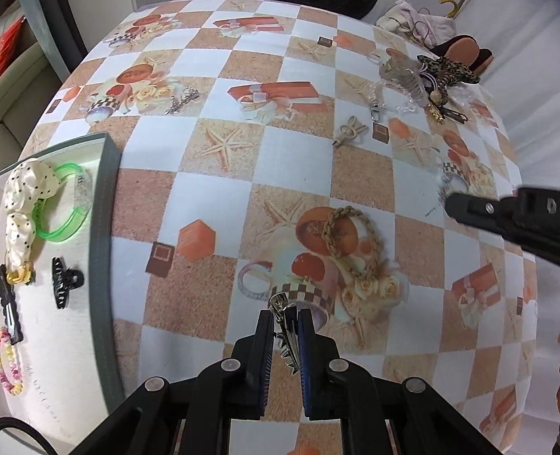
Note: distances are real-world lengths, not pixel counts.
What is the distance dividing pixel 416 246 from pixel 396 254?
26mm

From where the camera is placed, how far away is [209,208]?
0.19 metres

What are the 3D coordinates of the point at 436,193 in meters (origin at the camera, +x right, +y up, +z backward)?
(0.171, 0.041, -0.233)

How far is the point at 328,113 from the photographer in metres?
0.24

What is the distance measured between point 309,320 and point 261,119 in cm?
19.2

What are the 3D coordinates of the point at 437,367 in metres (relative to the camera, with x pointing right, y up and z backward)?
(0.156, -0.133, -0.178)

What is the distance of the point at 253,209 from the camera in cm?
19.8

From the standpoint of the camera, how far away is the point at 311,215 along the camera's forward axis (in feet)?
0.67

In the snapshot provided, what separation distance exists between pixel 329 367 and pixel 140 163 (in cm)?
21.9

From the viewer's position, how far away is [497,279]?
218 millimetres

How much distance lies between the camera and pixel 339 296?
7.33 inches

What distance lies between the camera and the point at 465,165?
0.848 ft

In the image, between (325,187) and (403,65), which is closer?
(325,187)

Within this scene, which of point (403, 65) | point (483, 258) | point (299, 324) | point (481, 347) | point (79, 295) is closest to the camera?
point (299, 324)

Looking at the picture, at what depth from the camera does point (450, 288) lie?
0.20 m

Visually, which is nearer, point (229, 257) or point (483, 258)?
point (229, 257)

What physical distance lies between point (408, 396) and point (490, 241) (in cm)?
28.9

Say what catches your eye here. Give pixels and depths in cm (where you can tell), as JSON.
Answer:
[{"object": "silver metal hair clip", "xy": [286, 332], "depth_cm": 12.0}, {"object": "braided cord bracelet", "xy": [350, 244]}, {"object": "grey-rimmed tray", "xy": [103, 236], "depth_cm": 16.1}, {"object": "desk", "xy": [292, 167], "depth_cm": 21.4}]
